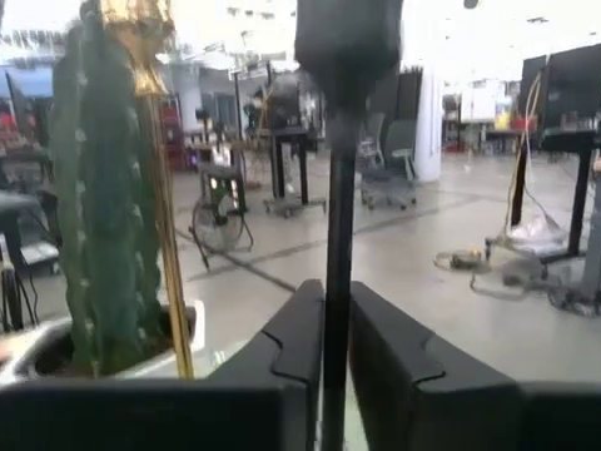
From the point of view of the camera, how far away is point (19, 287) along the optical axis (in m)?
1.164

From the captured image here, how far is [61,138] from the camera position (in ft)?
0.856

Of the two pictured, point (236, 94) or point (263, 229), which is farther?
point (236, 94)

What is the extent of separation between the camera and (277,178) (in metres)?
4.559

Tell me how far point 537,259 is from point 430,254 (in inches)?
27.57

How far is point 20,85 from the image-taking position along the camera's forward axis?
4.104 m

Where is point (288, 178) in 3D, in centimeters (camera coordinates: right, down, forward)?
(-13.8, -53.5, 469.6)

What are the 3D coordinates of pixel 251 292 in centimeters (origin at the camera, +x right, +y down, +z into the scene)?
(-32.4, 43.9, 267.8)

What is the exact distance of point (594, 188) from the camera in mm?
2415

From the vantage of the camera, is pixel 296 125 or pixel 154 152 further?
pixel 296 125

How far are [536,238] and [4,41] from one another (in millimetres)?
5026

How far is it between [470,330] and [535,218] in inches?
50.35

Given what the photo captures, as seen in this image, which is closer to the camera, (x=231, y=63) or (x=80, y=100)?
(x=80, y=100)

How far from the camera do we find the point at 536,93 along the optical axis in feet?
8.574

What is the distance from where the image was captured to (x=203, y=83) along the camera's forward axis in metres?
5.204

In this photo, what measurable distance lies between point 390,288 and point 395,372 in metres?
2.573

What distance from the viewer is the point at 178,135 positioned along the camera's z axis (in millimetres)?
5214
